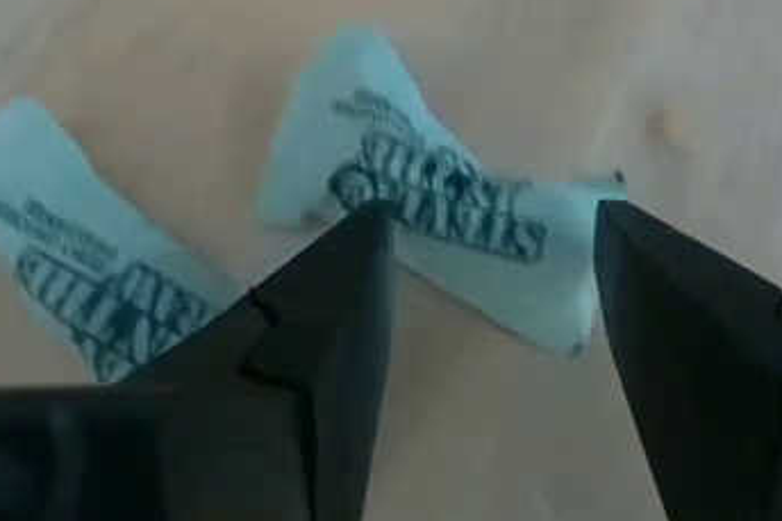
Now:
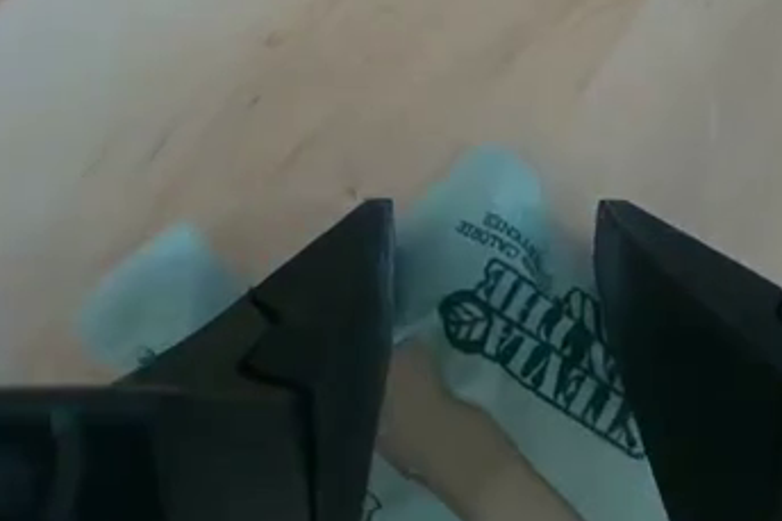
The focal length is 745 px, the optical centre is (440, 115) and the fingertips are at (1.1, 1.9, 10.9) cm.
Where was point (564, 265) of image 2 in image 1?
[431, 126]
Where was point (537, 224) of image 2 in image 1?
[402, 94]
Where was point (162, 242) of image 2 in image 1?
[13, 119]
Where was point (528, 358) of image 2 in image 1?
[417, 208]
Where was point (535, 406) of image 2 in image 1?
[434, 246]
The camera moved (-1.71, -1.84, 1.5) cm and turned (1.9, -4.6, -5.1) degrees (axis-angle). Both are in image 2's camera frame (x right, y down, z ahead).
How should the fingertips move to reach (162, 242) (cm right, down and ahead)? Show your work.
In image 1: (13, 119)
Lens distortion: small
Corrected for the turn = (13, 119) rotated by (-1.9, 4.6, 5.1) degrees = (89, 109)
Shift in y = 109 - 242 = -133 px
Pixels from centre = 109 - 115 = -6 px
Depth = (focal length * move down - pixels from centre * move ahead) / shift = (745 * (-1.84) - (-6) * 1.5) / (-133) = (-1370.8 - (-9)) / (-133) = -1361.8 / (-133) = 10.2 cm
Right of the camera = (x - centre x) * depth / focal length = (162 - 440) * 10.2 / 745 = -3.8 cm
Down from the camera = (y - centre y) * depth / focal length = (242 - 115) * 10.2 / 745 = 1.7 cm
From the fingertips = (right, down, depth) - fingertips = (-3.8, 1.7, 10.2) - (1.1, 1.9, 10.9) = (-4.9, -0.2, -0.7) cm
If I closed now, would that point be between the fingertips? maybe
